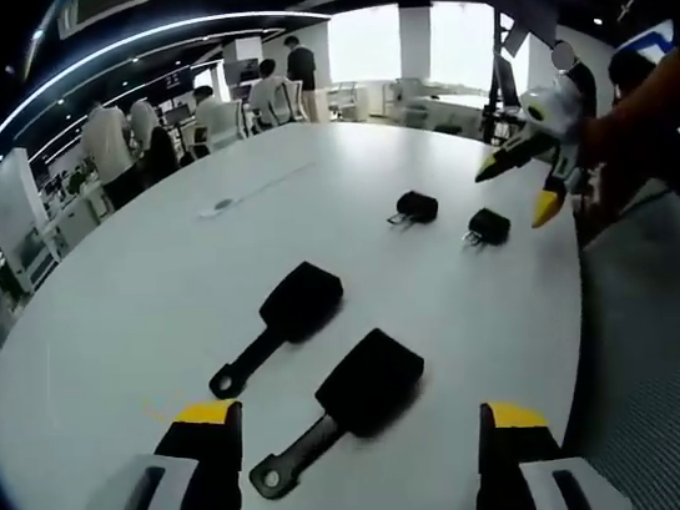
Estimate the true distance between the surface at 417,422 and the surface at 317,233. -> It comes to 26.3 cm.
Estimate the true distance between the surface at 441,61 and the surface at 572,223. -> It comes to 453.2 cm.
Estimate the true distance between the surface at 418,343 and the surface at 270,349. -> It comes to 13.2 cm.
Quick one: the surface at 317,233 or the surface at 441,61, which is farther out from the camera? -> Farther: the surface at 441,61
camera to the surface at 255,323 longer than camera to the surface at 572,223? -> no
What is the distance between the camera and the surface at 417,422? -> 15.9 cm from the camera.
